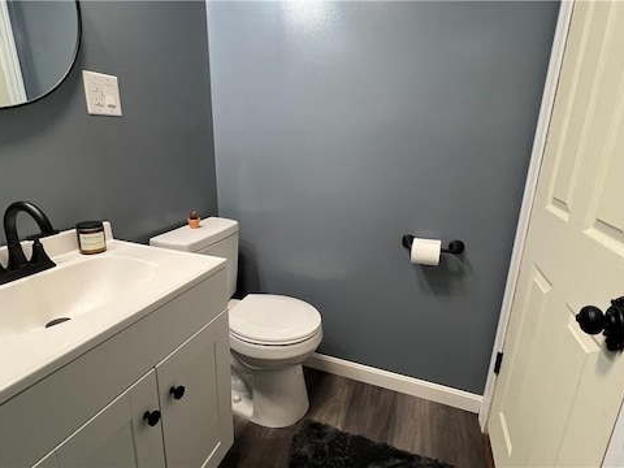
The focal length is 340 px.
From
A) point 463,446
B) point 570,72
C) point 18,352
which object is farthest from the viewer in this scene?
point 463,446

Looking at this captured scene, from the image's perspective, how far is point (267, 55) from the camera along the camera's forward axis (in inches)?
57.9

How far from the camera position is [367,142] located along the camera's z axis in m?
1.42

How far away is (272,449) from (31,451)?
1.01m

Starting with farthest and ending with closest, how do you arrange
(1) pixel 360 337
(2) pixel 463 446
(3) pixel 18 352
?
1. (1) pixel 360 337
2. (2) pixel 463 446
3. (3) pixel 18 352

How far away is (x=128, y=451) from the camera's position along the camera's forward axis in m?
0.78

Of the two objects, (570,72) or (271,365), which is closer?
(570,72)

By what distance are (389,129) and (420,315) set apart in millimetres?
824

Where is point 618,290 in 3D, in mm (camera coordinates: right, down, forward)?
(536, 99, 609)

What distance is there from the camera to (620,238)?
63 centimetres

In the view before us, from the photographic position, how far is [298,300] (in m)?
1.57

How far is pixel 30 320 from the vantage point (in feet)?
2.84

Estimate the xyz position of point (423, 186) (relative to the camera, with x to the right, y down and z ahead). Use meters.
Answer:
(0.45, -0.19, 1.39)

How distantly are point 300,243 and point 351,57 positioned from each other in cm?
83

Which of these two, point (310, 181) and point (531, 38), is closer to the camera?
point (531, 38)

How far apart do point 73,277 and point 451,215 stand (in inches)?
52.7

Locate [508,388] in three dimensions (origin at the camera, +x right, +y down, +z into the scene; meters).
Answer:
(0.69, 0.54, 1.21)

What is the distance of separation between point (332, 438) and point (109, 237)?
3.85 feet

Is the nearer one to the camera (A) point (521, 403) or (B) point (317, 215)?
(A) point (521, 403)

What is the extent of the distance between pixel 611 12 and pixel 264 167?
1241 millimetres

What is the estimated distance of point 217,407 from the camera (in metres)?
1.11

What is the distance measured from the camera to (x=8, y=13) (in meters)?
0.91

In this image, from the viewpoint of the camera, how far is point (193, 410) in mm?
987
